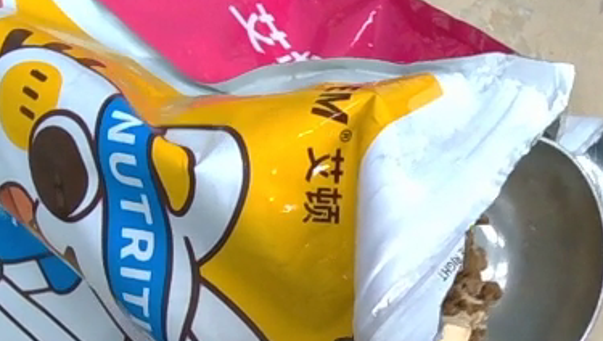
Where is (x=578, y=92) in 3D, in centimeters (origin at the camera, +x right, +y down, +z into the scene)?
(20.8, -5.9, 50.4)

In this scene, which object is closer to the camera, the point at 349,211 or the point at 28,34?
the point at 349,211

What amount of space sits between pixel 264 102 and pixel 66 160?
0.188ft

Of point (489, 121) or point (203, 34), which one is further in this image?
point (203, 34)

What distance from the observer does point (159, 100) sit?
187 mm

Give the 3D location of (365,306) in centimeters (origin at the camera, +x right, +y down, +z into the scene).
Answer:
(1.1, 2.4, 11.9)

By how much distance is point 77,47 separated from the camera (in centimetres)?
21.3

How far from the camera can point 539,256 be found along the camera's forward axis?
21.2 centimetres

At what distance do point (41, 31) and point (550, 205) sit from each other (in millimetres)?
162

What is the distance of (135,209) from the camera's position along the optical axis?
0.562 feet

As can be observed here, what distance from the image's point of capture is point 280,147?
15.1 cm

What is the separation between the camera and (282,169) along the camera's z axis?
150 millimetres

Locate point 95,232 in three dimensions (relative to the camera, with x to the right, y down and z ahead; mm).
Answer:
(-50, 16, 178)

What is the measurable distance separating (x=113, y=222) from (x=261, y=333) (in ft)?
0.160

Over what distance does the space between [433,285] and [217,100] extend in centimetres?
7.6

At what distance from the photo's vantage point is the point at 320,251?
0.473 ft

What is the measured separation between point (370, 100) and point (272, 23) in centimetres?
17.5

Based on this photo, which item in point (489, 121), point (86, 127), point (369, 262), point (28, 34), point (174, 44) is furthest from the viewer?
point (174, 44)

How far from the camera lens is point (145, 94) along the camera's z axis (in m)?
0.189

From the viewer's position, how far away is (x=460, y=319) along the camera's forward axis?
0.200 m

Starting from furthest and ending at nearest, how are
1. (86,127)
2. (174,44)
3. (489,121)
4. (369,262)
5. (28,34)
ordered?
(174,44) → (28,34) → (86,127) → (489,121) → (369,262)

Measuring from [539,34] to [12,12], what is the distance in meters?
0.375

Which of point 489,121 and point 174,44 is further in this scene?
point 174,44
